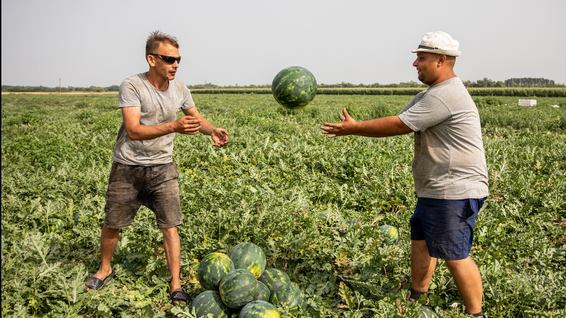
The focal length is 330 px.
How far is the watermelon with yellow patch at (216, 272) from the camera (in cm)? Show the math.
Edge pixels: (226, 255), (202, 286)
Physical size ≈ 30.3 cm
Apparent size = √((226 − 202)² + (286 − 255)²) = 39 px
Distance = focal length × physical size / apparent size = 330 × 30.3 / 39 = 256.4 cm
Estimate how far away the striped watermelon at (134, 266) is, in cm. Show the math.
Edge pixels: (123, 262), (145, 268)
Physical size ≈ 22.0 cm
Apparent size = √((145 − 123)² + (268 − 262)²) = 23 px
Distance = focal length × physical size / apparent size = 330 × 22.0 / 23 = 315.7 cm
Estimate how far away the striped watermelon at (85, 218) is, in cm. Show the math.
Edge pixels: (74, 223), (96, 216)
Physical size ≈ 27.1 cm
Apparent size = √((96 − 74)² + (223 − 216)²) = 23 px
Distance = focal length × physical size / apparent size = 330 × 27.1 / 23 = 388.8 cm
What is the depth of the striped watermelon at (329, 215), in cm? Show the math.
Edge pixels: (318, 217), (342, 217)
Physical size ≈ 29.3 cm
Apparent size = 342 − 318 = 24 px
Distance = focal length × physical size / apparent size = 330 × 29.3 / 24 = 402.9 cm
